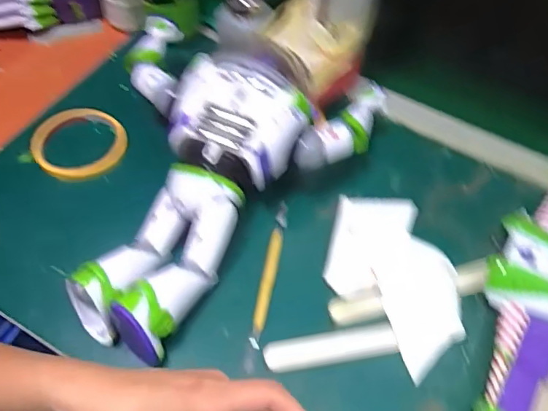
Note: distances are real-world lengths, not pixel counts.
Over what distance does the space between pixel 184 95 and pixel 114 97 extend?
15.6 cm

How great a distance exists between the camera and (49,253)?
0.450 metres

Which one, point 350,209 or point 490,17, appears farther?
point 490,17

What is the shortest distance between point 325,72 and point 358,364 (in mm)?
285

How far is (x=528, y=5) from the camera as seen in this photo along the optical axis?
88.2 centimetres

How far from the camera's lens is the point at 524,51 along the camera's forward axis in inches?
38.05

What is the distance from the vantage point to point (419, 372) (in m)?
0.417

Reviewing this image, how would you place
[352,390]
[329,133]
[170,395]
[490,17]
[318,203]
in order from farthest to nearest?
[490,17] → [318,203] → [329,133] → [352,390] → [170,395]

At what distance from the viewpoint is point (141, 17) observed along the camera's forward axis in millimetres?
607

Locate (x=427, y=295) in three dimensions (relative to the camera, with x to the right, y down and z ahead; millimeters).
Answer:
(142, 83, 458)

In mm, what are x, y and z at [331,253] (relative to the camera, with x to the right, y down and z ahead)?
(55, 45, 468)

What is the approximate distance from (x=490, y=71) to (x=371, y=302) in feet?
2.502

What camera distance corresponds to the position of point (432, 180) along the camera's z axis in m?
0.523

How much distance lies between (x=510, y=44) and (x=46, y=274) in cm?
92.2

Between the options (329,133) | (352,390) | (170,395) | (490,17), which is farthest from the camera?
(490,17)

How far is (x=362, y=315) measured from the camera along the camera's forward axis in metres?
0.437

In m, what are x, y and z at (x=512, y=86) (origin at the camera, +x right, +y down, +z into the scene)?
(0.501, -0.250, 1.038)

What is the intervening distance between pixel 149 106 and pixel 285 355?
319 mm

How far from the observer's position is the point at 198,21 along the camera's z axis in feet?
2.039

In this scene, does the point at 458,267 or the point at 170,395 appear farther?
the point at 458,267

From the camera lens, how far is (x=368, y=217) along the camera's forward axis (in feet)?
1.631

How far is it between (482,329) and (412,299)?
64 mm

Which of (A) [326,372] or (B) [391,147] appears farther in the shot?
(B) [391,147]
